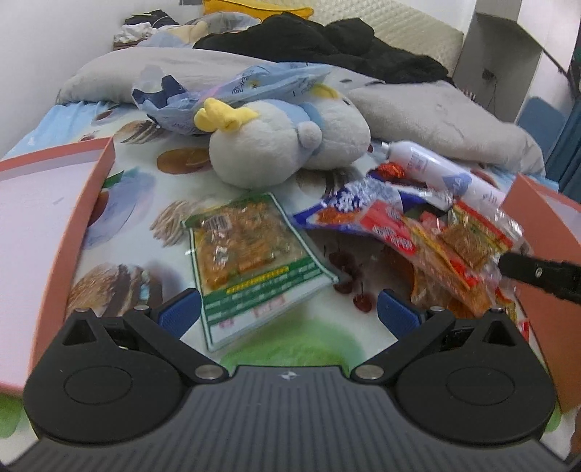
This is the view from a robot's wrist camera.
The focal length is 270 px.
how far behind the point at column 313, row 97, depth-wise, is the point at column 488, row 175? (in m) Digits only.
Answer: 0.208
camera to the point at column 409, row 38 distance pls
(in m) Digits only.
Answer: 1.392
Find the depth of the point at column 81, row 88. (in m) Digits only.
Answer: 0.430
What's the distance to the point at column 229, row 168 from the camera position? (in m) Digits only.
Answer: 0.268
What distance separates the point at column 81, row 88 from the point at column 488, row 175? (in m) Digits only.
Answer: 0.992
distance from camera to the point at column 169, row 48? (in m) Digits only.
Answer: 0.507
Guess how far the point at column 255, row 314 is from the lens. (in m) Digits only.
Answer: 0.178
